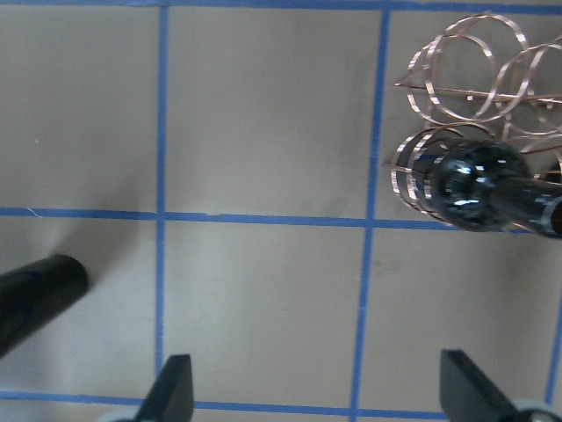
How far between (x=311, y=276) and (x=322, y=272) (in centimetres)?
1.4

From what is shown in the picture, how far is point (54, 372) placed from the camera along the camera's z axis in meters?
0.51

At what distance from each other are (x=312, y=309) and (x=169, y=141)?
10.11 inches

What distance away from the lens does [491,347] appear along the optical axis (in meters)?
0.49

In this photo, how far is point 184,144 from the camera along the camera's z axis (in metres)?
0.46

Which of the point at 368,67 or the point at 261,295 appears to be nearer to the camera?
the point at 368,67

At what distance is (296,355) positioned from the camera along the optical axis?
49.6 centimetres

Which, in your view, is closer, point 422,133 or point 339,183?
point 422,133

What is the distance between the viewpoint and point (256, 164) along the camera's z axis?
0.46 metres

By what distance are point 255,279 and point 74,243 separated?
221 millimetres

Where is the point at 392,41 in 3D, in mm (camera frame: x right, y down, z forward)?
(119, -183, 437)

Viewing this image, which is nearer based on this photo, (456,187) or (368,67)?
(456,187)

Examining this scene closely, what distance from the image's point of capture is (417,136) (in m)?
0.41

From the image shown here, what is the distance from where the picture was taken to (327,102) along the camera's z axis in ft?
1.48

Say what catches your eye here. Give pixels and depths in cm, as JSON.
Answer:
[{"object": "bottle", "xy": [479, 185], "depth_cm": 28.5}]

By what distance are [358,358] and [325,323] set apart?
0.199 ft

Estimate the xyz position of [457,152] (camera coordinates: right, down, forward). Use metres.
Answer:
(0.131, -0.045, 0.306)

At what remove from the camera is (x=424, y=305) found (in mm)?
481
